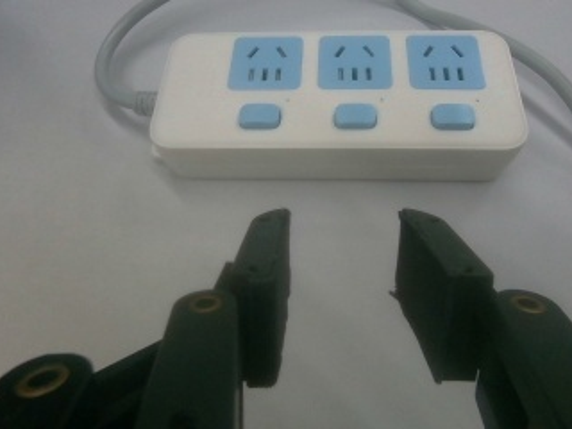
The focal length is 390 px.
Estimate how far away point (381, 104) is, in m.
0.174
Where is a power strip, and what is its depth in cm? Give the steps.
Pixel: (390, 104)
Endpoints: (156, 106), (521, 106)
Span in pixels = 521 - 156 = 365 px
True span ≈ 16.5 cm
Distance = focal length · true span / span in pixels = 390 · 16.5 / 365 = 17.6 cm
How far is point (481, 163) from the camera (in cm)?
17.3
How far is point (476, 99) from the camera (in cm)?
17.3
